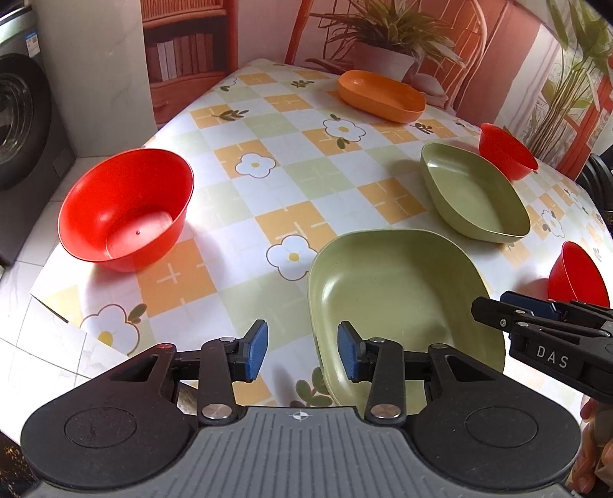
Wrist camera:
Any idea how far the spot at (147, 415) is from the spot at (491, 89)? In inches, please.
30.1 in

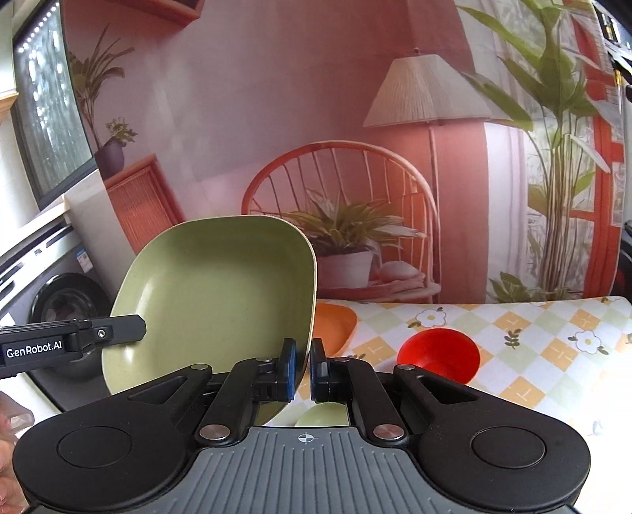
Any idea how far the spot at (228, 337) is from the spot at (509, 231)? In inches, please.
23.9 in

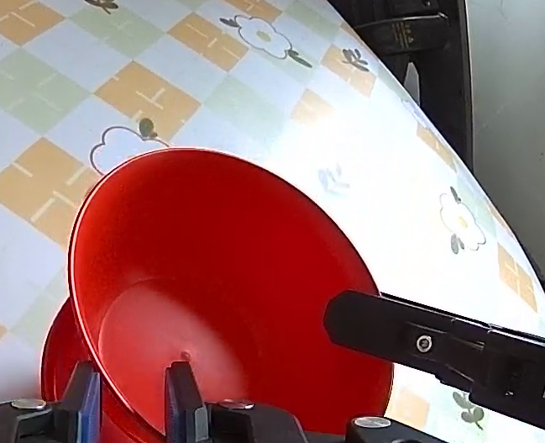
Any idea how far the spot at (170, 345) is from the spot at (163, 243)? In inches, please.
1.4 in

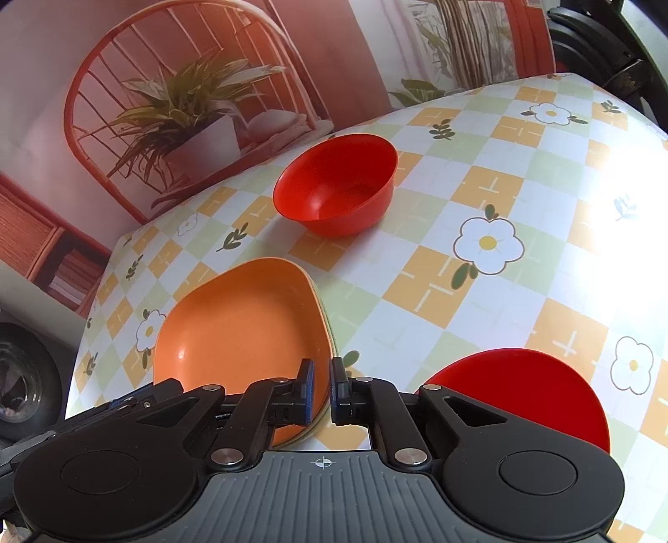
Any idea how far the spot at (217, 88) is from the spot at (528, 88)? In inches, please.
18.9 in

